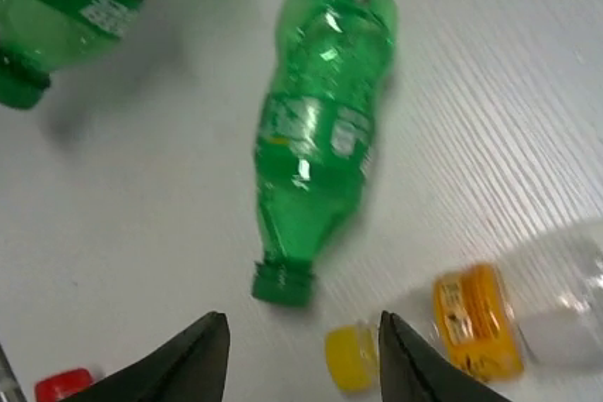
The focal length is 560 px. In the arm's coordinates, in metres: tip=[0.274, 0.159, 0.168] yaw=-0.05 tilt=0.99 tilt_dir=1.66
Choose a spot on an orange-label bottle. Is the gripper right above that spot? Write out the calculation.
Orange-label bottle: at (469, 305)
Going straight down, the gripper lands at: (373, 319)
Gap right in the image ≈ 0.048 m
Gap up in the image ≈ 0.007 m
Image right, in the arm's axes = (cos(yaw), sin(yaw)) = (cos(-0.05), sin(-0.05)) = (0.999, -0.050)
Image up, in the arm's axes = (-sin(yaw), cos(yaw)) = (0.050, 0.999)
Move = gap right × image right + gap up × image up = 0.048 × (0.999, -0.050) + 0.007 × (0.050, 0.999) = (0.048, 0.005) m
Target = tip + move = (0.274, 0.159) + (0.048, 0.005) = (0.322, 0.164) m
Distance to move = √(0.048² + 0.005²) = 0.048 m
Lined up (within 0.02 m)? 0.048 ≥ 0.02, so no
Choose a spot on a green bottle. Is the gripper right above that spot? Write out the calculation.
Green bottle: at (58, 20)
Going straight down, the gripper lands at: (373, 319)
Gap right in the image ≈ -0.134 m
Gap up in the image ≈ 0.135 m
Image right, in the arm's axes = (cos(yaw), sin(yaw)) = (cos(-0.05), sin(-0.05)) = (0.999, -0.050)
Image up, in the arm's axes = (-sin(yaw), cos(yaw)) = (0.050, 0.999)
Move = gap right × image right + gap up × image up = -0.134 × (0.999, -0.050) + 0.135 × (0.050, 0.999) = (-0.127, 0.142) m
Target = tip + move = (0.274, 0.159) + (-0.127, 0.142) = (0.147, 0.301) m
Distance to move = √((-0.127)² + 0.142²) = 0.191 m
Lined up (within 0.02 m)? 0.191 ≥ 0.02, so no
